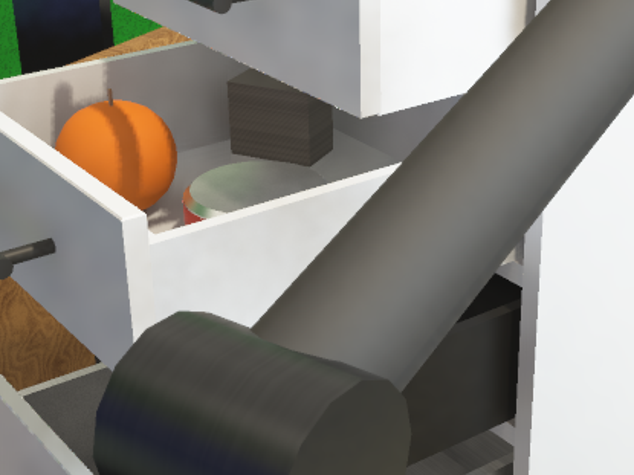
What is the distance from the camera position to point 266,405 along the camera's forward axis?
12.65 inches

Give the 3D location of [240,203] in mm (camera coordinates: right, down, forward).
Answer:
(-42, -18, 711)

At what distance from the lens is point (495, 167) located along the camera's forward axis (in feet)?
1.28

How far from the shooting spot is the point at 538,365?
73.4 centimetres

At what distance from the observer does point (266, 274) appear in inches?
24.57

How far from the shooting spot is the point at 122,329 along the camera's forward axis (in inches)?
23.54

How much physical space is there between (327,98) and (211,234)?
97mm

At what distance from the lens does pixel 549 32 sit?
429 mm

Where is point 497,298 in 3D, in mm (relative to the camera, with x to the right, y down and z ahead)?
(127, 43, 905)

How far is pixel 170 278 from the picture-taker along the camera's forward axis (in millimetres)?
593

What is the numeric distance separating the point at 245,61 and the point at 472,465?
354 mm

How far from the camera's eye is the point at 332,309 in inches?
13.88

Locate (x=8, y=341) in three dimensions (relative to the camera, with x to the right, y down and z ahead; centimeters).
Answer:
(-32.7, 11.0, 138.1)

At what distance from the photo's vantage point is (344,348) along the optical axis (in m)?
0.35
